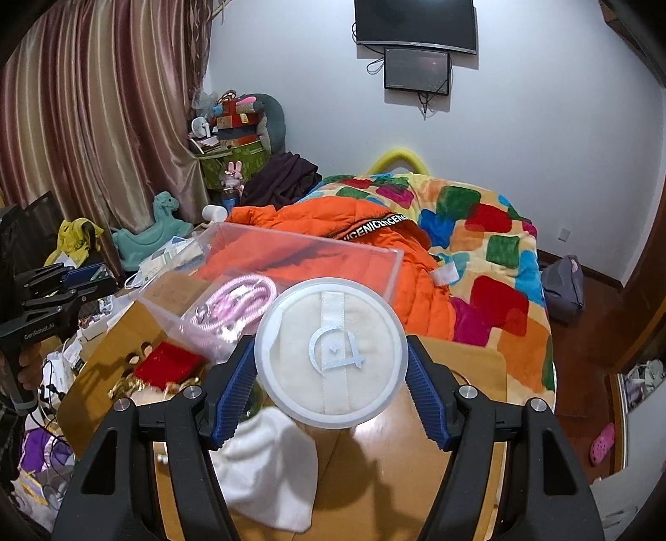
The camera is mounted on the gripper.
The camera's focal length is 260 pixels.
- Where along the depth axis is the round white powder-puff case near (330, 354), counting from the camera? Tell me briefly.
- About 9.7 cm from the camera.
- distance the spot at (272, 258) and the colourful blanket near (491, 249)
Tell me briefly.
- Best guess: 56.6 cm.
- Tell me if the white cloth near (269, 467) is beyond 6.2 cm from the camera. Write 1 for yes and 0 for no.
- 1
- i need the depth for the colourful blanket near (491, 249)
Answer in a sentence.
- It's about 59.4 cm away.
